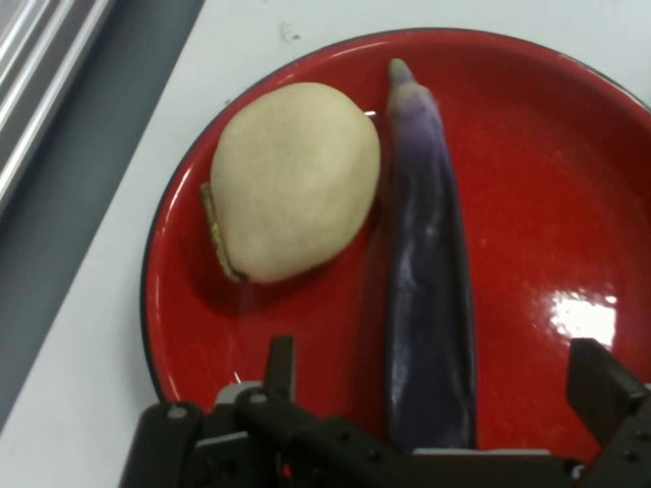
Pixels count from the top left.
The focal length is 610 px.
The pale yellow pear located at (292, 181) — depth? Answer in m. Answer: approx. 0.249 m
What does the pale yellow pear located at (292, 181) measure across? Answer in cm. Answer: approx. 8.2 cm
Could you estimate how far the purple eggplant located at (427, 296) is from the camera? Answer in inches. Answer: approx. 9.8 in
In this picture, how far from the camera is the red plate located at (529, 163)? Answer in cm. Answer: approx. 30.5 cm
